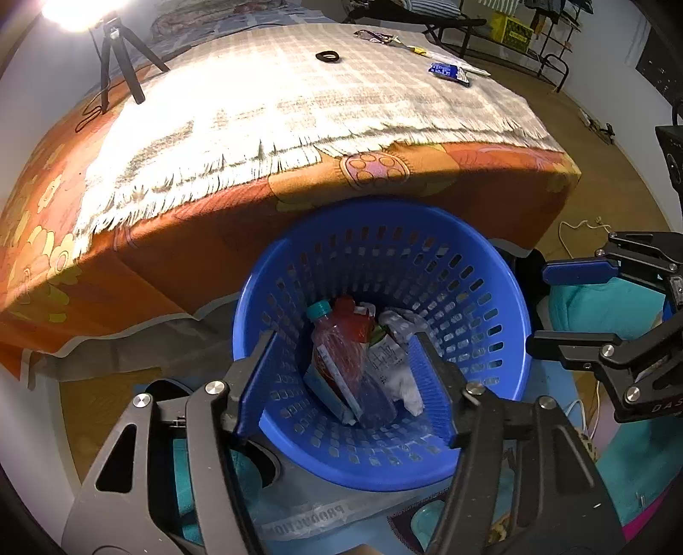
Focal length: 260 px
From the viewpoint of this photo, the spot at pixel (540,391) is 37.7 centimetres away.
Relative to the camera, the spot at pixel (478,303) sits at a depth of 25.9 centimetres.
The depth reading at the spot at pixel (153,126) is 20.2 centimetres.
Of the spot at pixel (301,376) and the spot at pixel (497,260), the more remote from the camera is the spot at pixel (301,376).
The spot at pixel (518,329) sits 19.8 centimetres from the camera.
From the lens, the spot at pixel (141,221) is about 15.8 centimetres away.
